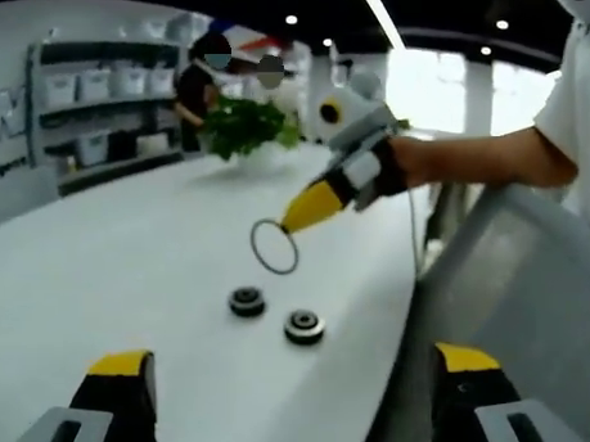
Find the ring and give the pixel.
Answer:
(274, 248)

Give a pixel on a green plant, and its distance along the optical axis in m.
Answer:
(243, 126), 0.856 m

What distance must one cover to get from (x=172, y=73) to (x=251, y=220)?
7.500 feet

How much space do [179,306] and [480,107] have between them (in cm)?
551.0

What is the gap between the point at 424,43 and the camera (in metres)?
4.003

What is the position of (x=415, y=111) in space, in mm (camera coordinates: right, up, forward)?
(2294, 2082, 4540)

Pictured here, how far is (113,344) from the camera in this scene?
236 millimetres

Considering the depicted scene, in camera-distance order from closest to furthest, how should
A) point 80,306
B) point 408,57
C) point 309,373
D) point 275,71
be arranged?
point 309,373, point 80,306, point 275,71, point 408,57

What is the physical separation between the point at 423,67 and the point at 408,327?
17.900ft

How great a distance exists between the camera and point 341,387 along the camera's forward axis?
0.702 ft

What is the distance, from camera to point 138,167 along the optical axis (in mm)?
2503

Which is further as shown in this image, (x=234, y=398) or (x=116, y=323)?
(x=116, y=323)

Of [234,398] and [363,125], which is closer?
[234,398]

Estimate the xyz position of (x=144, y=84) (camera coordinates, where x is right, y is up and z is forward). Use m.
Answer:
(-1.289, 1.196, 1.899)

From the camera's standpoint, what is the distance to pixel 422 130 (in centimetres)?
459.9

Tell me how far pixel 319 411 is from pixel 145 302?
25.6 centimetres

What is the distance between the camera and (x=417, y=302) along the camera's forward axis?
0.345 metres

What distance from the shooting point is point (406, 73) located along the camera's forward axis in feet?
14.431

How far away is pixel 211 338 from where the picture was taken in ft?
0.878
